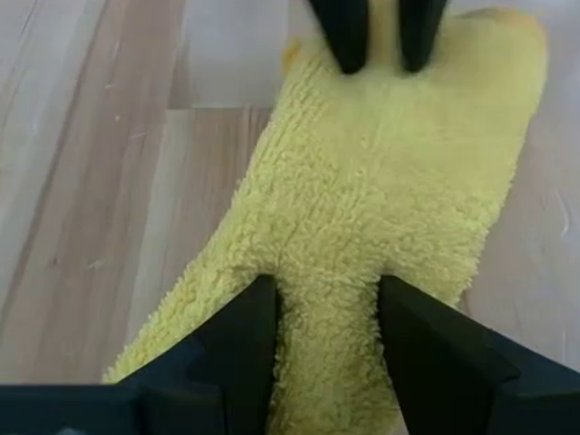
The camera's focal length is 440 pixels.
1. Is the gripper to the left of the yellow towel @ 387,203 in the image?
Yes.
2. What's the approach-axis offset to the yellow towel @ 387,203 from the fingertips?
8 millimetres.
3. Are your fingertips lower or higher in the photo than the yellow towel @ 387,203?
Lower.
